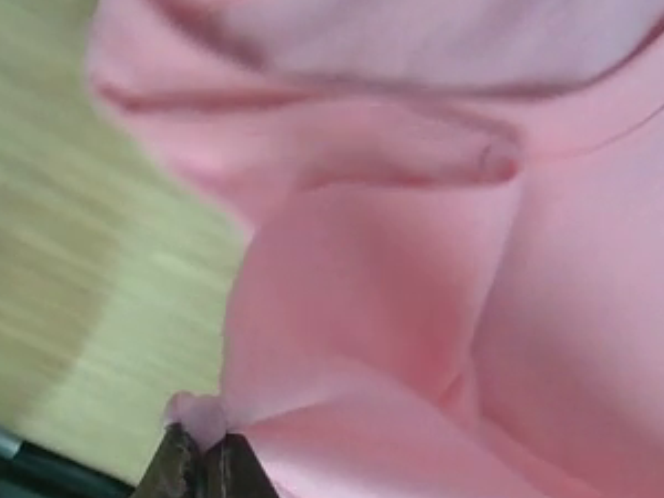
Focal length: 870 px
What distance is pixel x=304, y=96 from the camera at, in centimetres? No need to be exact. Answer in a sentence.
Looking through the camera, pixel x=304, y=96 is about 21 centimetres away.

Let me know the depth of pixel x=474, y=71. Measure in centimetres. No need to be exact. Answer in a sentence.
Looking through the camera, pixel x=474, y=71 is about 21 centimetres away.

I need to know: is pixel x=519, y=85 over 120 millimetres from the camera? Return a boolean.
true

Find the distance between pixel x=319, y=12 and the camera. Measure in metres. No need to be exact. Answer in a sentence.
The camera sees pixel x=319, y=12 at a depth of 0.20 metres.

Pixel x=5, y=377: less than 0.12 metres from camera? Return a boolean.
false

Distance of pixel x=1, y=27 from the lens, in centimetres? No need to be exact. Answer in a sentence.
Pixel x=1, y=27 lies at roughly 21 centimetres from the camera.

